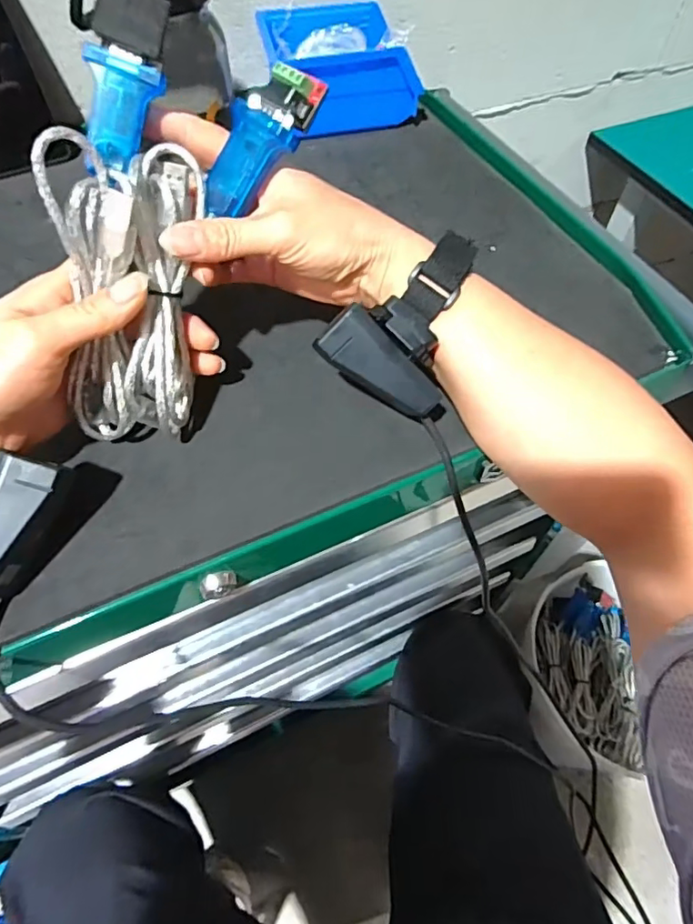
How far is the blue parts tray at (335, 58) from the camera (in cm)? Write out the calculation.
Edges: (270, 67), (415, 68)
Physical size ≈ 13.8 cm
Apparent size = √((415 − 270)² + (68 − 67)²) = 145 px
Focal length ≈ 530 px
Distance = focal length × physical size ÷ apparent size = 530 × 13.8 ÷ 145 = 50.4 cm
